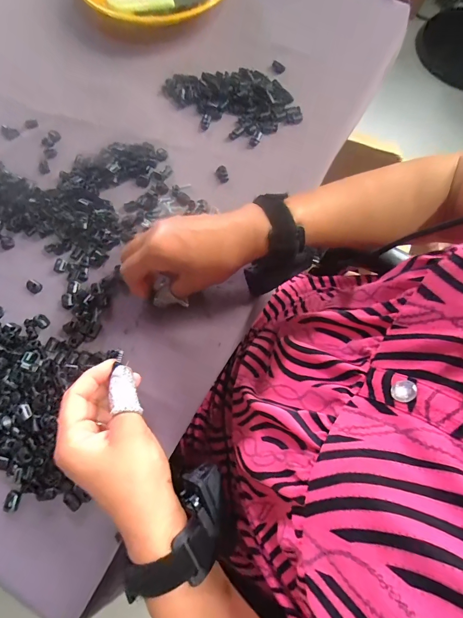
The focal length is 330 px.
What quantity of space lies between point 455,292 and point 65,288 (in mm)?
356

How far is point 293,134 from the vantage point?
44.8 centimetres

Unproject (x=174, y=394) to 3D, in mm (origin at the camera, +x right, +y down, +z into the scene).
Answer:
(-55, 84, 322)

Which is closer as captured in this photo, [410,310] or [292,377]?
[410,310]

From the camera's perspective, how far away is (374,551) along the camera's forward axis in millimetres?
145

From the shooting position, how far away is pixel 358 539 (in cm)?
15.1

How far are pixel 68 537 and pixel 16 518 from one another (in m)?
0.05

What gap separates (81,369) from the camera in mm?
327

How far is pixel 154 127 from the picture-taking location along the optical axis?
17.41 inches

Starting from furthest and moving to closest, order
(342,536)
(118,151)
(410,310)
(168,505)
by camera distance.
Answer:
1. (118,151)
2. (168,505)
3. (410,310)
4. (342,536)

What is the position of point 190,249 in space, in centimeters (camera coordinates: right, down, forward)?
(-3.6, -5.2, 28.9)

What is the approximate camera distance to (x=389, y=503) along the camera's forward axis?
5.94 inches

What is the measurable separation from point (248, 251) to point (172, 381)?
0.15 metres

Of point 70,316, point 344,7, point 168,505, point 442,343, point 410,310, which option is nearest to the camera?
point 442,343

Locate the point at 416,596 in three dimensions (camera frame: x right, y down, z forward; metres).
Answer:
(0.073, 0.113, 0.129)

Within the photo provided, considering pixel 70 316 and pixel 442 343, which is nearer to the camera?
pixel 442 343

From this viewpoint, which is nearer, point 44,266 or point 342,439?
point 342,439

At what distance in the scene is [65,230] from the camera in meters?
0.38

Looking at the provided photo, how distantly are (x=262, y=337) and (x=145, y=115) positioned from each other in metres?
0.34

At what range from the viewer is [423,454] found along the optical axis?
0.529ft

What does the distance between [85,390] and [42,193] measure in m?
0.27

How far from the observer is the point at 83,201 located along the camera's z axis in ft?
1.27

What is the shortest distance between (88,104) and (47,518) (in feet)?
1.62
